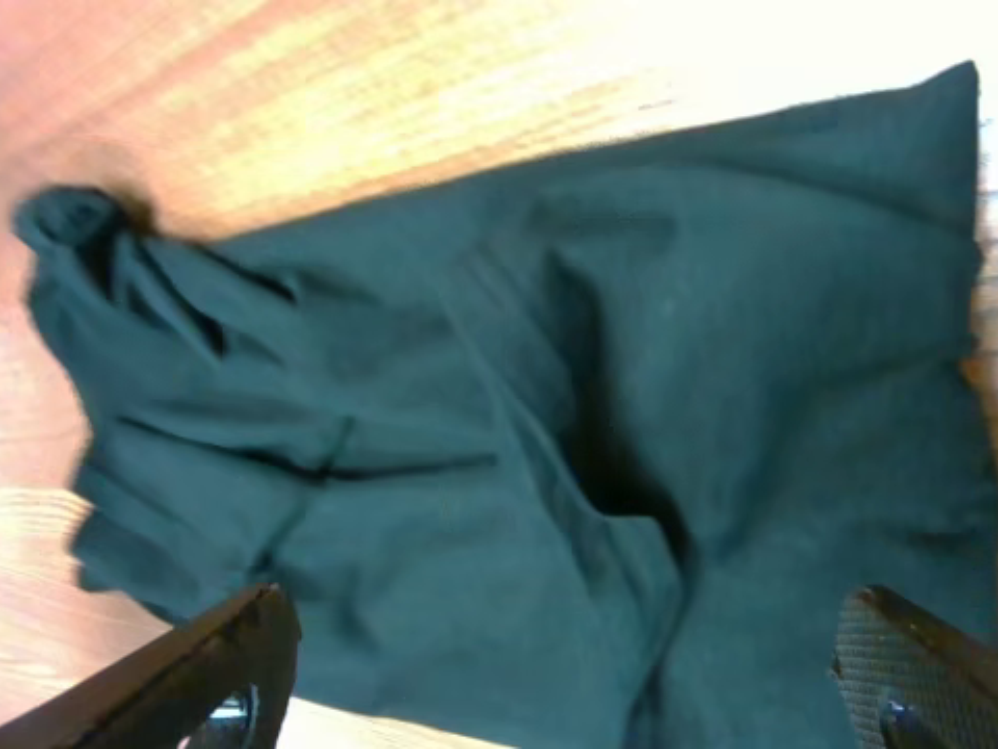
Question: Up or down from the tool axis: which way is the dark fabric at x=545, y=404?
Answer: Down

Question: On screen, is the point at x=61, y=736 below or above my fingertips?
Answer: Below

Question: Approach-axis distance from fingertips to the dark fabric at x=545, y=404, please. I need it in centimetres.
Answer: 12.9 centimetres

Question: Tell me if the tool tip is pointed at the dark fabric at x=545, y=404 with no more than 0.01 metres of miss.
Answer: No

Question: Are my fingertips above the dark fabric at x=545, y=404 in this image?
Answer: No

